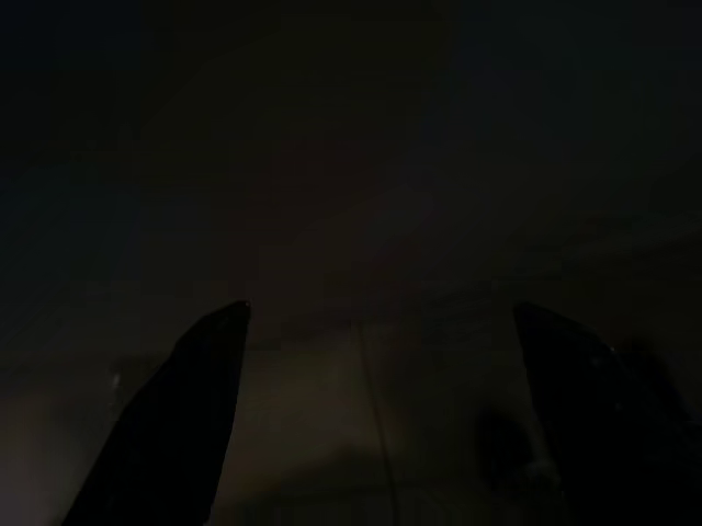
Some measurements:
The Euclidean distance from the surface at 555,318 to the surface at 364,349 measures 0.599 m.
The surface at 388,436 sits 0.657 m from the camera.
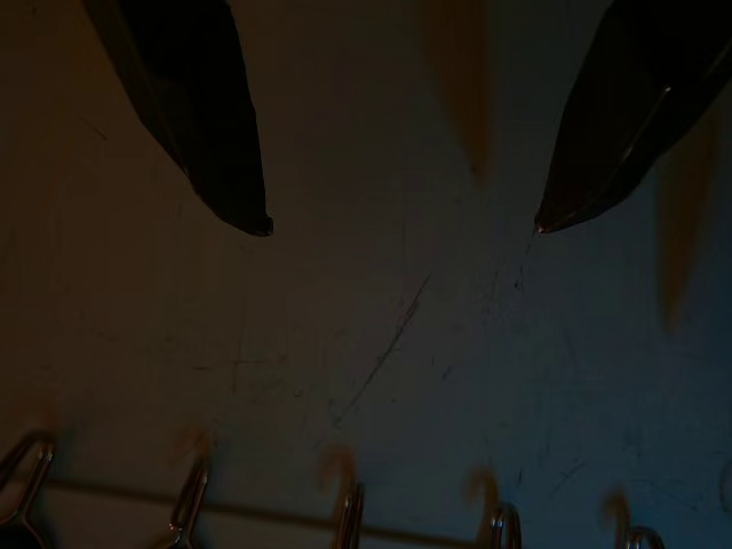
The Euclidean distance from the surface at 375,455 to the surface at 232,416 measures 0.047 m.
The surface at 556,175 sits 0.100 m from the camera.
